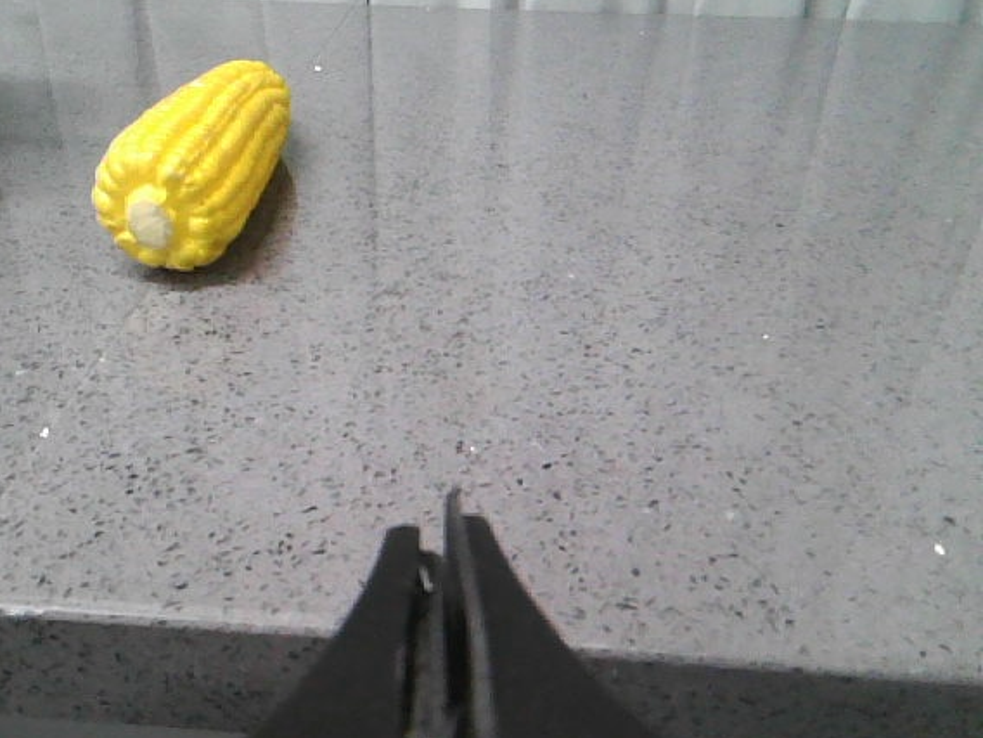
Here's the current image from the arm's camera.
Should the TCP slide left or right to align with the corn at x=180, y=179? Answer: left
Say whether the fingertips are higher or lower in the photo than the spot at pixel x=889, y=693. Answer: higher
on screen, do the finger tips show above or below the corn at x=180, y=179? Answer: below
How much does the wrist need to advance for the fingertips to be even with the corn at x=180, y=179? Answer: approx. 182 millimeters
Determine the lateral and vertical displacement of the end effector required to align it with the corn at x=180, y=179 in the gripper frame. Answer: left by 83 millimeters / up by 27 millimeters
